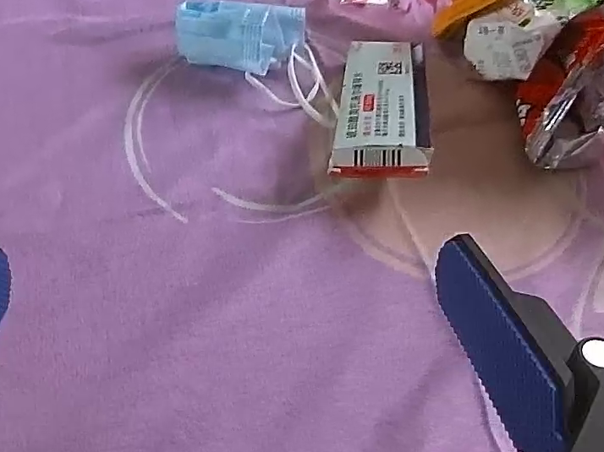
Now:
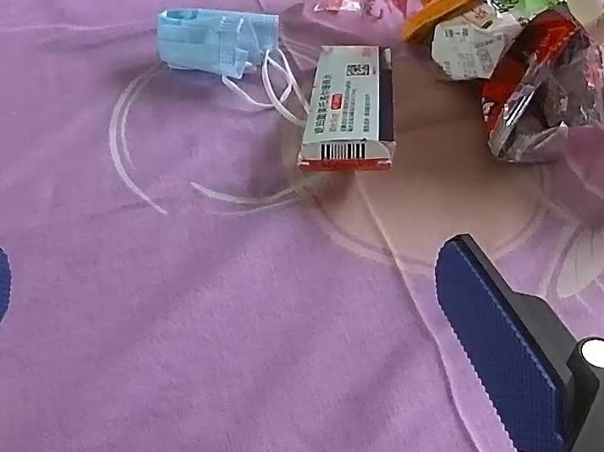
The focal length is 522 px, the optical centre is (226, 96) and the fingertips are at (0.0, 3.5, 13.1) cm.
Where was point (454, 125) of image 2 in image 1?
[488, 128]
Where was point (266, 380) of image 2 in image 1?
[293, 404]
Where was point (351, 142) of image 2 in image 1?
[387, 148]
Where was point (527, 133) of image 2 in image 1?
[564, 139]
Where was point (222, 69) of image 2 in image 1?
[245, 65]
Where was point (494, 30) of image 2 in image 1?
[532, 29]
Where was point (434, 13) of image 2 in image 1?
[466, 9]
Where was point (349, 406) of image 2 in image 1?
[382, 431]
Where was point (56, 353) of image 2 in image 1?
[61, 370]
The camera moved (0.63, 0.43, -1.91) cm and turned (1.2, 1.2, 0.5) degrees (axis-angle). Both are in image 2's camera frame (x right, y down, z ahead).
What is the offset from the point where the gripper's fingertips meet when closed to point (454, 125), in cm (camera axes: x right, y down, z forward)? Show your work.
Same point in image 1: (488, 128)
Lens distortion: too large to triangulate
Estimated depth ≈ 28.8 cm
Right of the camera ≈ 13.5 cm
Down from the camera ≈ 1.7 cm
Offset = (right, down, depth) - fingertips = (13.5, 1.7, 28.8) - (0.0, 3.5, 13.1) = (13.5, -1.8, 15.7) cm
Is that point where the fingertips would close? no
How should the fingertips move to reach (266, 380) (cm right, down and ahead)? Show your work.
Same point in image 1: (293, 404)
Lens distortion: too large to triangulate
Estimated depth ≈ 18.1 cm
Right of the camera ≈ 1.5 cm
Down from the camera ≈ 11.1 cm
Offset = (right, down, depth) - fingertips = (1.5, 11.1, 18.1) - (0.0, 3.5, 13.1) = (1.5, 7.6, 5.0) cm
Is that point where the fingertips would close? no
